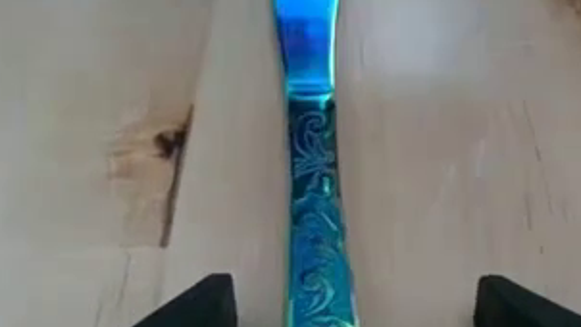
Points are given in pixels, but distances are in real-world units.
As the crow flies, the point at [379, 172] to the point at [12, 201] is 0.075 meters.
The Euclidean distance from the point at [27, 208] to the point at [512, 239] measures 0.096 meters.
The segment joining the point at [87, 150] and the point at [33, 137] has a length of 0.013 meters.
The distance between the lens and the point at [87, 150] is 0.136 meters.
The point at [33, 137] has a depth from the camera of 0.139 meters.
